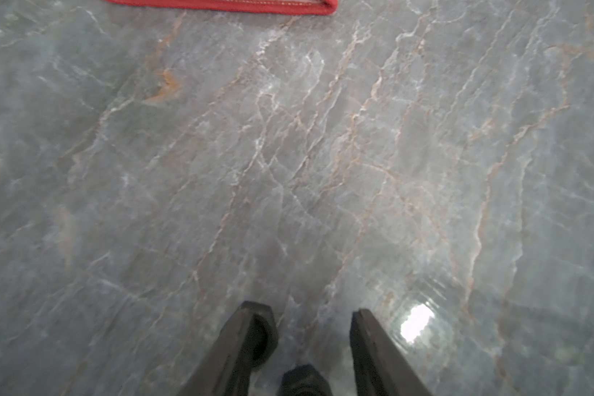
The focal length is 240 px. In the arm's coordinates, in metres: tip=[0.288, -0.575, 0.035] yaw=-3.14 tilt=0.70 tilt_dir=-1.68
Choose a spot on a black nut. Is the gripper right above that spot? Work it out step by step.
Black nut: at (304, 388)
Spot straight below the gripper: (295, 312)
Offset right in the picture ≈ 0.002 m
Offset up in the picture ≈ -0.023 m
Picture right, in the arm's axes = (cos(yaw), sin(yaw)) = (cos(-3.14), sin(-3.14)) = (-1.000, -0.002)
Picture up, in the arm's axes = (-sin(yaw), cos(yaw)) = (0.002, -1.000)
Move = offset right × picture right + offset up × picture up = 0.002 × (-1.000, -0.002) + (-0.023) × (0.002, -1.000) = (-0.002, 0.023) m
New position = tip + move = (0.288, -0.575) + (-0.002, 0.023) = (0.286, -0.552) m
Length of the move = √((-0.002)² + 0.023²) = 0.023 m
Lined up (within 0.02 m)? 0.023 ≥ 0.02, so no
